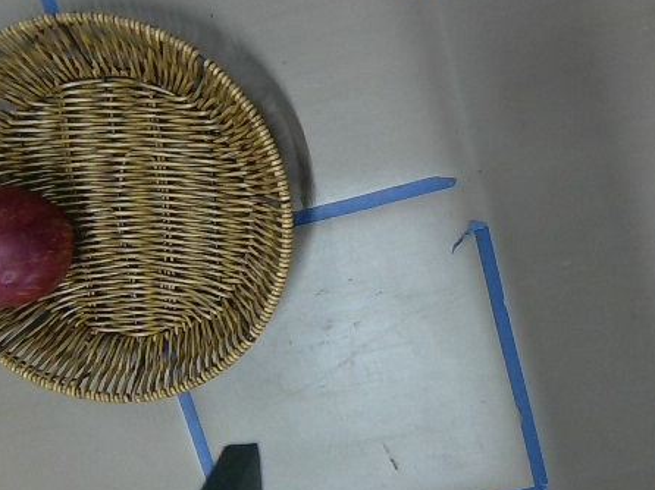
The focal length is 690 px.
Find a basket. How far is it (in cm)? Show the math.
Position in the image: (96, 112)
Endpoints: (108, 15), (108, 401)
Size in the image = 401 - 15 = 386 px
True size ~ 25.3 cm
Depth = focal length * true size / size in the image = 690 * 25.3 / 386 = 45.2 cm
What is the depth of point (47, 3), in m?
0.446
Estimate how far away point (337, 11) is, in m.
0.435
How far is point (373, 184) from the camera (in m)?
0.459
